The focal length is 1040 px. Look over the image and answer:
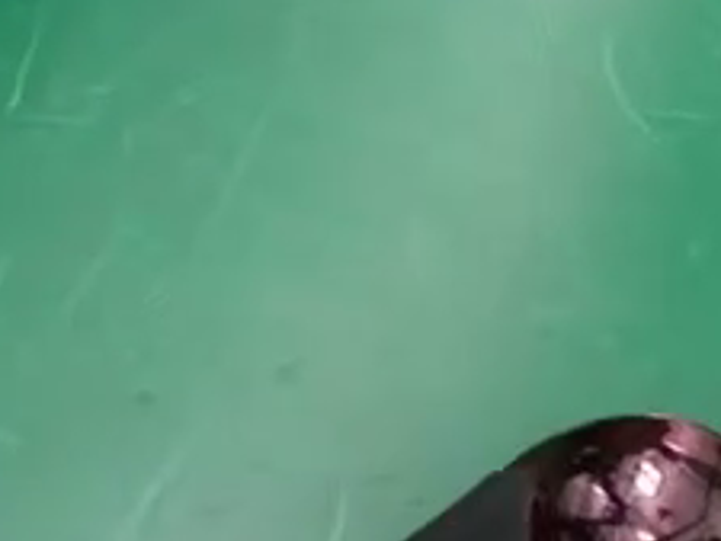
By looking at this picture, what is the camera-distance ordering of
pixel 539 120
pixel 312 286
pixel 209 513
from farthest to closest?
pixel 539 120 > pixel 312 286 > pixel 209 513

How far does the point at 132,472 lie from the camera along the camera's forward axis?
0.165 m

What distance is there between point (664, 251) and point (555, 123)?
35 mm

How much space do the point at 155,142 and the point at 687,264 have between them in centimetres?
9.9

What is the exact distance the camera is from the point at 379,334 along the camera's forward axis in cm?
17.9

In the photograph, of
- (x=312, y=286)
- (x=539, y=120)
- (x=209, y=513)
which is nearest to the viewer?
(x=209, y=513)

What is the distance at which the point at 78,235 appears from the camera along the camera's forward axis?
7.38 inches

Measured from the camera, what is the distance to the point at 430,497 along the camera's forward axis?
6.44 inches

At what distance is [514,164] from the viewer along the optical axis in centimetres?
19.8

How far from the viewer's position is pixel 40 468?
0.165m

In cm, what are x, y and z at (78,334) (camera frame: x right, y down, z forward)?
(-4.3, 1.1, 17.8)

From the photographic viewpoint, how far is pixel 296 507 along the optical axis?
162 millimetres

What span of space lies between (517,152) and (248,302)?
0.059 metres

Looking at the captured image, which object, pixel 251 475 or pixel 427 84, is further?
pixel 427 84

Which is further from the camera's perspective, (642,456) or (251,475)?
(251,475)

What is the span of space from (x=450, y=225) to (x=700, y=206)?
49mm

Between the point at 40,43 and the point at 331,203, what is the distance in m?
0.062

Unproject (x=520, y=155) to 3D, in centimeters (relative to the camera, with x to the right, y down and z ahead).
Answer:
(3.1, -2.2, 20.0)

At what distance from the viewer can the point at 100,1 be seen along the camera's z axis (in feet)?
0.705

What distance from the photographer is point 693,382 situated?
0.175 metres

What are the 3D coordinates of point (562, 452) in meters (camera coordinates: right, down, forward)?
(0.027, 0.024, 0.136)

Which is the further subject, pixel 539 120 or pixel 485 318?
pixel 539 120
